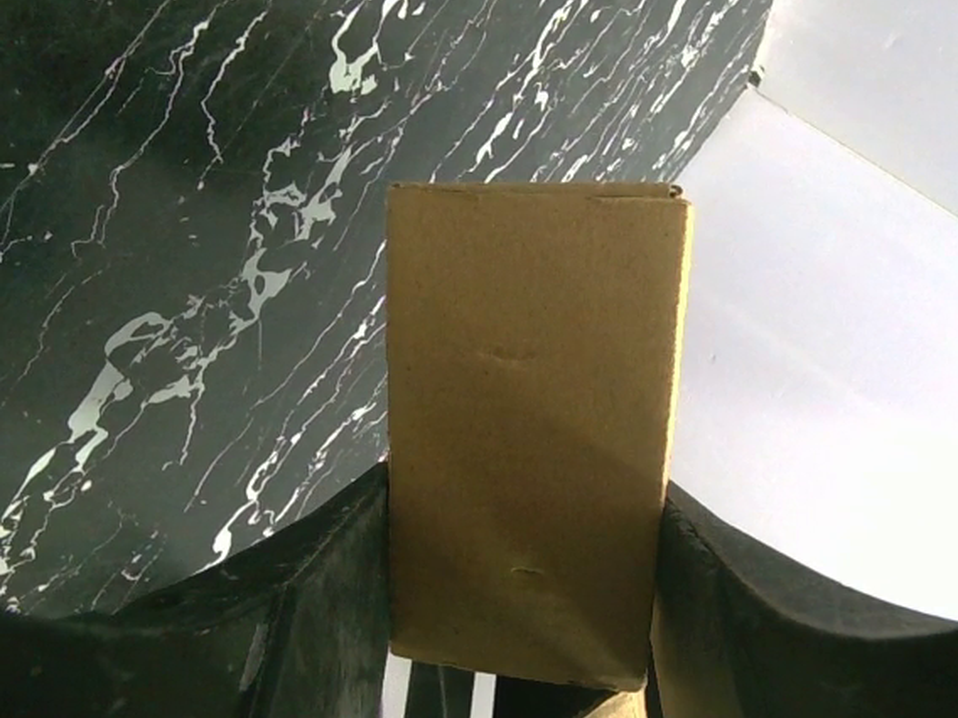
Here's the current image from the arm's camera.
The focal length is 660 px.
1. Could you tell me how long the thin cardboard at pixel [537, 302] is in the real world?
My estimate is 90 millimeters.
2. Does the thin cardboard at pixel [537, 302] measure less than 110 millimeters from side to side? Answer yes or no.
yes
3. How far away does the thin cardboard at pixel [537, 302] sit from the point where this was shot?
The depth is 108 millimeters.
